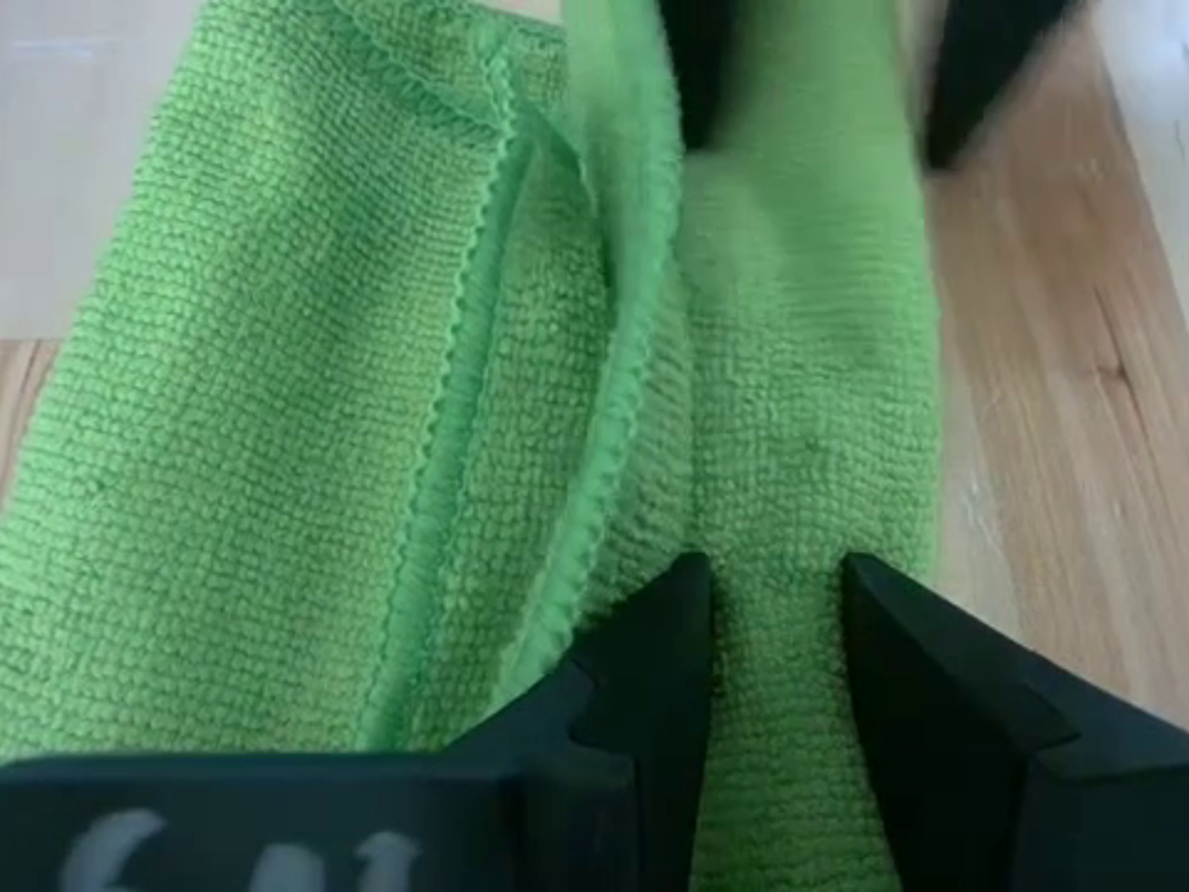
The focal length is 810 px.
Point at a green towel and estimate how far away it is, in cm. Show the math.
Location: (491, 355)
Endpoints: (26, 444), (935, 444)
Apparent span = 935 - 26 = 909 px
Physical span ≈ 12.0 cm
Depth = focal length * physical span / apparent span = 810 * 12.0 / 909 = 10.7 cm
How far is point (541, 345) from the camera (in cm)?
11.3
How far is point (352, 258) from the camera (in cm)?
12.0
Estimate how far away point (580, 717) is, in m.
0.063
